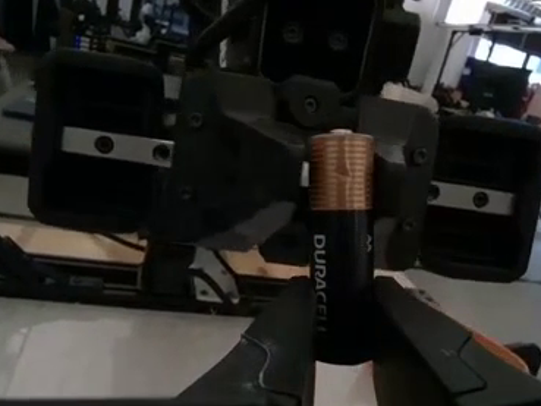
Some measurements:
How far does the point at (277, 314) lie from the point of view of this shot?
approximately 8.4 centimetres
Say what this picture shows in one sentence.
A dark gripper holds a Duracell battery upright in front of a black mechanical assembly in a cluttered indoor workspace.
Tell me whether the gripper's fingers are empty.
No, they're not empty.
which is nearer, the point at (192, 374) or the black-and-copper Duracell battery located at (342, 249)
the black-and-copper Duracell battery located at (342, 249)
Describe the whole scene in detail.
A battery with a copper-colored top and a black body marked DURACELL is held upright between two dark gripper fingers. Behind it is a black mechanical assembly with screws and metal strips, above a pale surface. The background is a blurry, cluttered indoor space with bright windows at the upper right.
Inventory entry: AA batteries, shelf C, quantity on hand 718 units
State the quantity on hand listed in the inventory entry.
718 units
